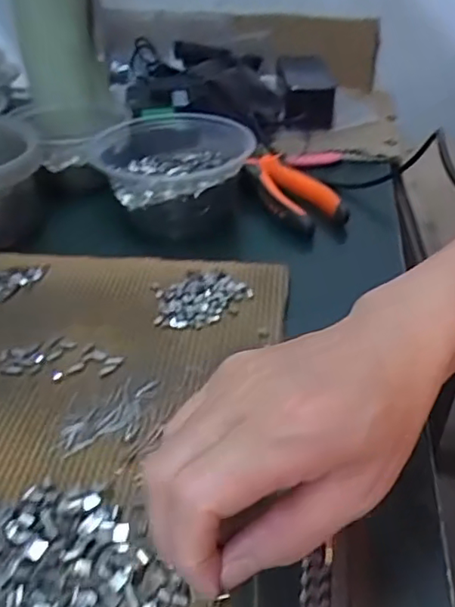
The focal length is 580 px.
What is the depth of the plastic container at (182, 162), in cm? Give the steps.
Edges: (92, 166), (250, 132)
Real span ≈ 14.5 cm
Span in the image = √((250 − 92)² + (166 − 132)²) = 162 px
Distance from the camera = focal length × real span / span in the image = 580 × 14.5 / 162 = 51.9 cm
